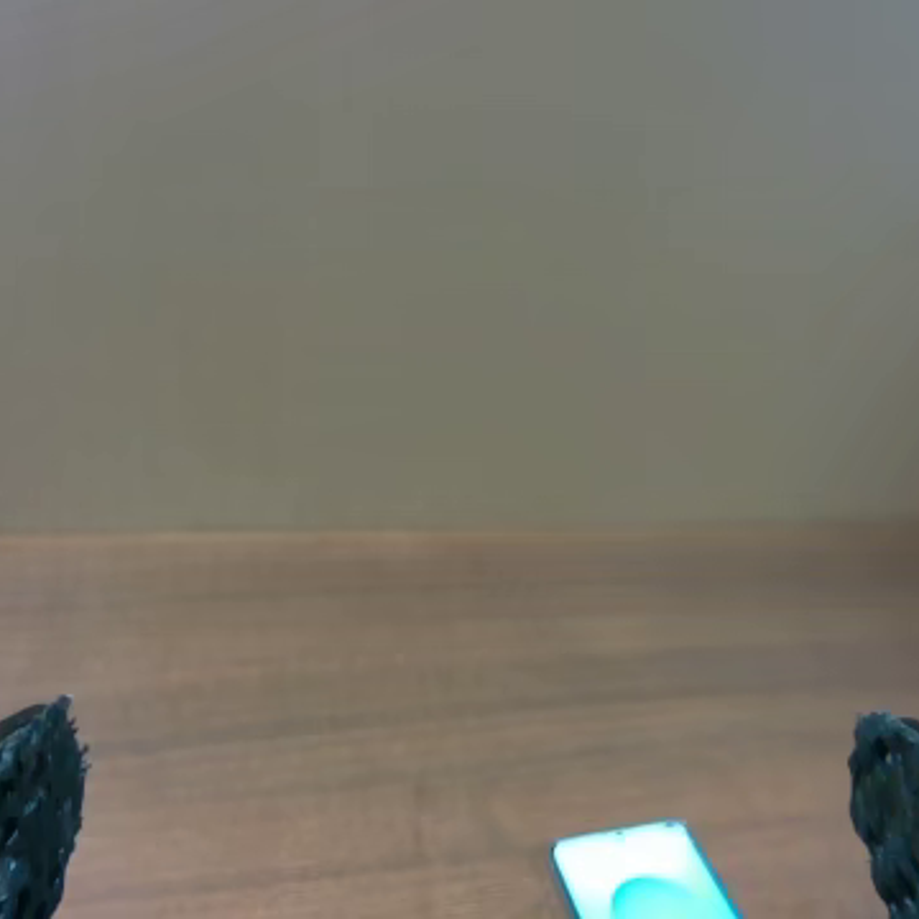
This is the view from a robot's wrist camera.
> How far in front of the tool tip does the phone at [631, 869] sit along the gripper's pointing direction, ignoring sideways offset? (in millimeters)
181
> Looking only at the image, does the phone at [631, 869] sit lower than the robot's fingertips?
yes
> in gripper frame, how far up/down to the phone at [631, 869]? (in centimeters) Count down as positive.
25
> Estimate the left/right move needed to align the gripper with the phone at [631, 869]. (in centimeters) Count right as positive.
7
